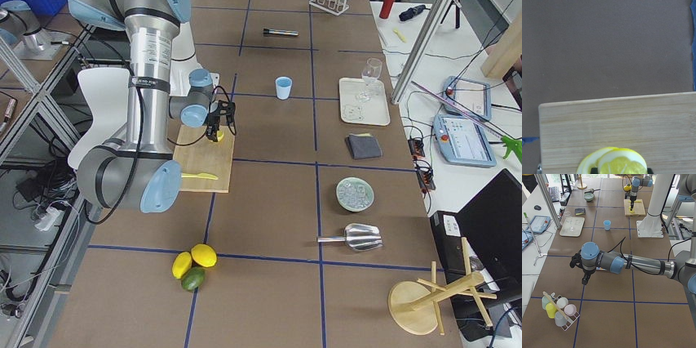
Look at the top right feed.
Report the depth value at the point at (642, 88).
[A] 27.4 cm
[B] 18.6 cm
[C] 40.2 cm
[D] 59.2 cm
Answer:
B
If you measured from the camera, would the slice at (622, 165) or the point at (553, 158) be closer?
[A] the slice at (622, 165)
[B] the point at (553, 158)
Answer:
A
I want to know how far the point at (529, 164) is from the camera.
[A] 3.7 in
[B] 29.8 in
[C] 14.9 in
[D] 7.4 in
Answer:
D
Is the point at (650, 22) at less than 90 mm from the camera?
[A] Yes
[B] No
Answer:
B
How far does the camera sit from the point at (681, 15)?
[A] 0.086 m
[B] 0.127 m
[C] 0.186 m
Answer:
C
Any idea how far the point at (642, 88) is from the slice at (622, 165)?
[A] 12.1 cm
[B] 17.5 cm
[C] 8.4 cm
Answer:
C
